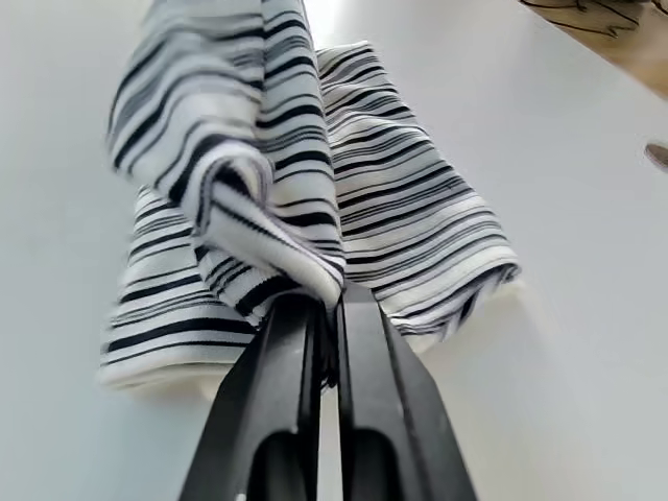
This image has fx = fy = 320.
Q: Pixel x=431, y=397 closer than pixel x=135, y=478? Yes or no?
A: Yes
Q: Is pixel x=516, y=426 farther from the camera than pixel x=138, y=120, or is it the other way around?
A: Pixel x=516, y=426
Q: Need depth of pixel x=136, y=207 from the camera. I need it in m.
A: 0.167 meters
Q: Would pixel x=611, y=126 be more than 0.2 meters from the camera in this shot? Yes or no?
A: Yes
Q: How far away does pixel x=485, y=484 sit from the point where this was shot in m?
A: 0.123 meters
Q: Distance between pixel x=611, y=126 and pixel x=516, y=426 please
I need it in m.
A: 0.313 meters
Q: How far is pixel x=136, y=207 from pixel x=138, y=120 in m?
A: 0.093 meters
